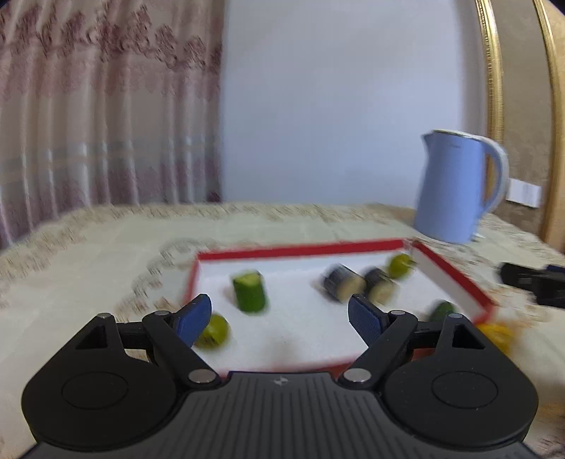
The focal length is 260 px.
Estimate depth: the point at [200, 115]. [inches] -> 46.1 inches
The point at [463, 128] is how far from the camera in inches? -> 32.7 inches
Tell me if the point at [116, 66] is farther away than the point at [407, 183]. -> no
Depth to the point at [292, 33], please. [inches] -> 38.9 inches
What's the distance to the point at [445, 157] from the camera position in inches? -> 17.4 inches
Tell me if the point at [367, 261] is beyond 24 inches from the camera. -> no
